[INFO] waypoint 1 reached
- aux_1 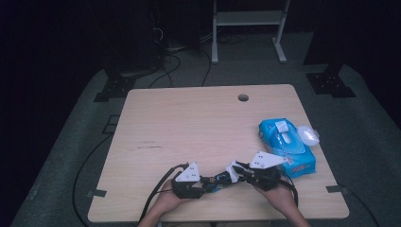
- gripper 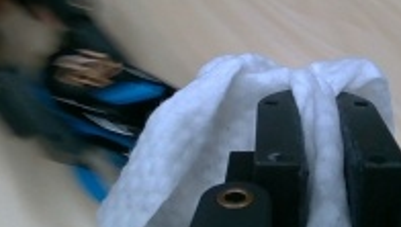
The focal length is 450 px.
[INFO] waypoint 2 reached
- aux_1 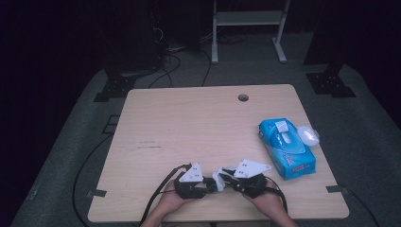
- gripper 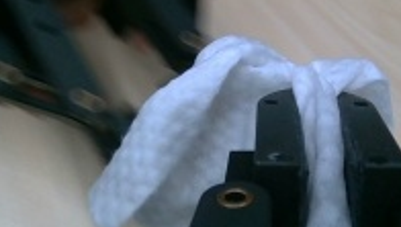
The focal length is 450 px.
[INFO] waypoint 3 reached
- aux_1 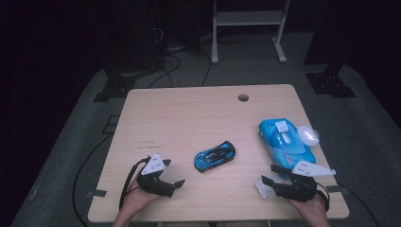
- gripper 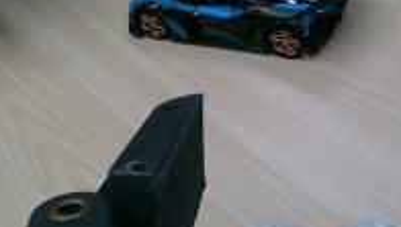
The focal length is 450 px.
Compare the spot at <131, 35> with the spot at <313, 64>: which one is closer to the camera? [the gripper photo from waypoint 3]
the spot at <313, 64>
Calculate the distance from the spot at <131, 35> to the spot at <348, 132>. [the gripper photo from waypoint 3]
16.3 cm
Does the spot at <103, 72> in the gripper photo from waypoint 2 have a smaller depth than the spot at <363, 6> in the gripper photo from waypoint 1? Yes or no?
yes
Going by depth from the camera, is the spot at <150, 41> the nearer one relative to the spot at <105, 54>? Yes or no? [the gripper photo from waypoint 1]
no
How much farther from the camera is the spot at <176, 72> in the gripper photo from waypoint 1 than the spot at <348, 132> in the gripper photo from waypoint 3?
3.8 cm
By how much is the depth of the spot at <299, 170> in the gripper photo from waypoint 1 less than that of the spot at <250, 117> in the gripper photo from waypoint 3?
15.0 cm
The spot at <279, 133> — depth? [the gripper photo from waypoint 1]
8.2 cm
